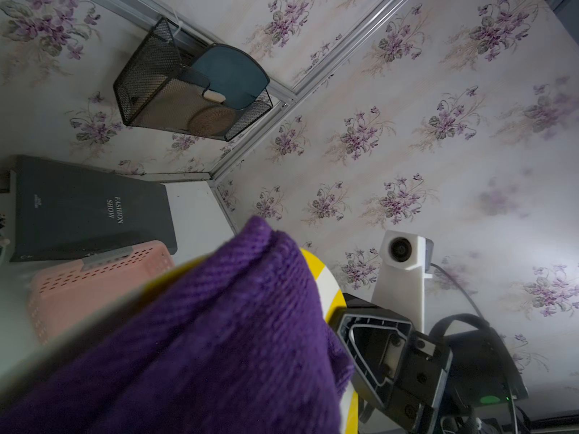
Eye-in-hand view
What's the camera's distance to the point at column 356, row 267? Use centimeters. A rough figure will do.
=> 79
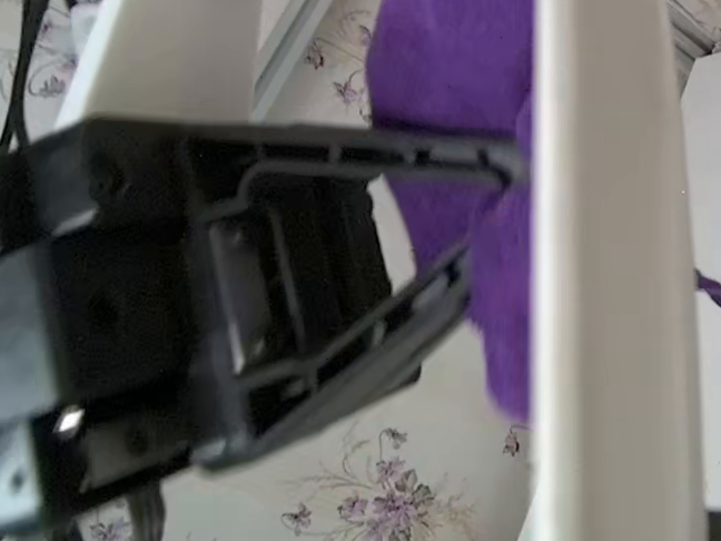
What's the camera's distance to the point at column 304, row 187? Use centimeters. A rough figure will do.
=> 18
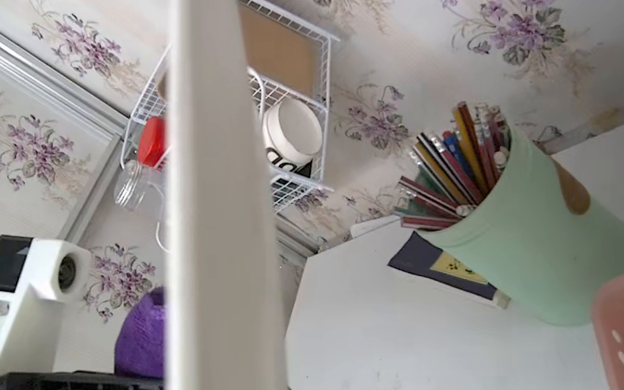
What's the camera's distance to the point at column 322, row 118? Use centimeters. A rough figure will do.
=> 56
